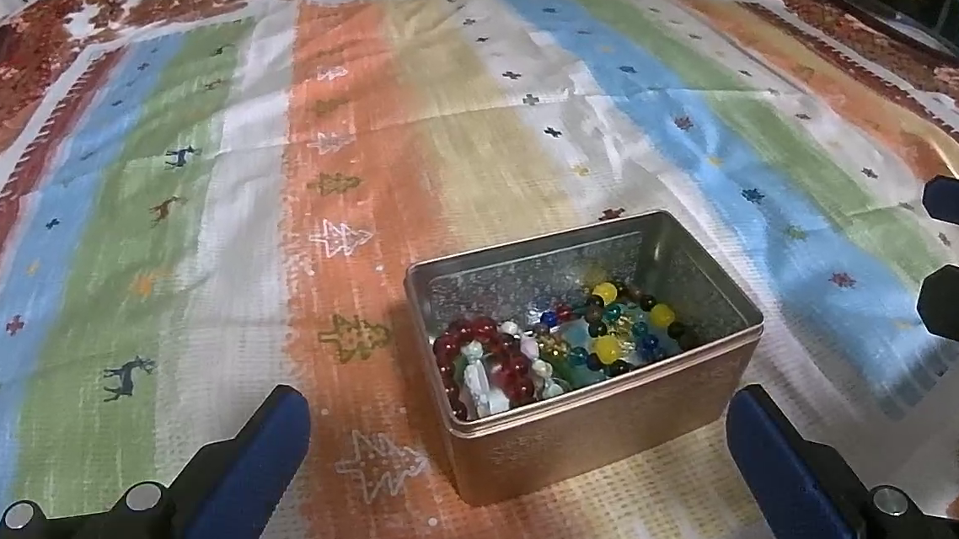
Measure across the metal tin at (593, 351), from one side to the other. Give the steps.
Actual size ~ 11.3 cm
Opposite edges: (567, 231), (618, 459)
Apparent size = sqrt((618 - 567)**2 + (459 - 231)**2) = 234 px
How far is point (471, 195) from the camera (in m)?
0.380
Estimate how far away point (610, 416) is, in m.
0.195
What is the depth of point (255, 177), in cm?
37.6
